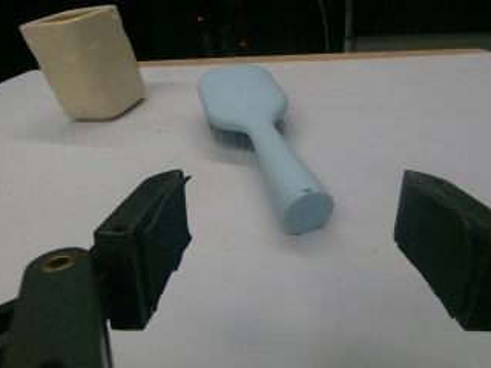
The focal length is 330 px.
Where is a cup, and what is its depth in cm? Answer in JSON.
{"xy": [77, 40], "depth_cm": 32.5}
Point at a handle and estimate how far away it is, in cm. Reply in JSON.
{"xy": [303, 197], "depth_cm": 17.5}
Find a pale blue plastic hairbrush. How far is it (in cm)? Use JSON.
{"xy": [244, 98], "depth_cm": 27.4}
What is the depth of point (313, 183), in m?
0.18
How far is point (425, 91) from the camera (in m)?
0.32
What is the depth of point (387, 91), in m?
0.34
